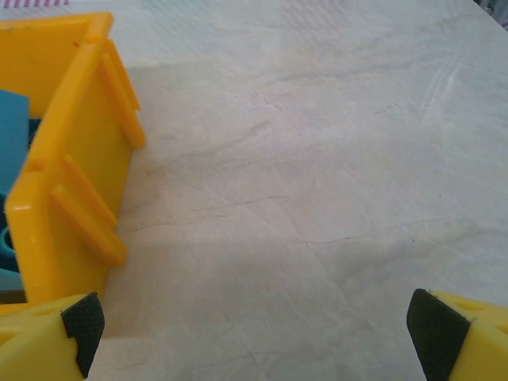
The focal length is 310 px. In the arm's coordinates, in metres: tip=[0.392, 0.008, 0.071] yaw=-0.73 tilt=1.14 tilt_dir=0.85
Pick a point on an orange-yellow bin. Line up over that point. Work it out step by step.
Orange-yellow bin: at (72, 175)
Going straight down, the gripper lands at: (259, 354)
Offset right in the picture ≈ -0.073 m
Offset up in the picture ≈ 0.053 m
Picture right, in the arm's axes = (cos(yaw), sin(yaw)) = (cos(-0.73), sin(-0.73)) = (0.745, -0.667)
Picture up, in the arm's axes = (-sin(yaw), cos(yaw)) = (0.667, 0.745)
Move = offset right × picture right + offset up × picture up = -0.073 × (0.745, -0.667) + 0.053 × (0.667, 0.745) = (-0.019, 0.088) m
Target = tip + move = (0.392, 0.008) + (-0.019, 0.088) = (0.373, 0.096) m
Length of the move = √((-0.019)² + 0.088²) = 0.090 m
Lined up before the move (within 0.02 m)? 0.090 ≥ 0.02, so no
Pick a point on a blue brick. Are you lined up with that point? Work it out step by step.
Blue brick: at (13, 127)
Going straight down, the gripper lands at: (259, 354)
Offset right in the picture ≈ -0.128 m
Offset up in the picture ≈ 0.100 m
Picture right, in the arm's axes = (cos(yaw), sin(yaw)) = (cos(-0.73), sin(-0.73)) = (0.745, -0.667)
Picture up, in the arm's axes = (-sin(yaw), cos(yaw)) = (0.667, 0.745)
Move = offset right × picture right + offset up × picture up = -0.128 × (0.745, -0.667) + 0.100 × (0.667, 0.745) = (-0.029, 0.160) m
Target = tip + move = (0.392, 0.008) + (-0.029, 0.160) = (0.363, 0.168) m
Length of the move = √((-0.029)² + 0.160²) = 0.163 m
Lined up (within 0.02 m)? 0.163 ≥ 0.02, so no
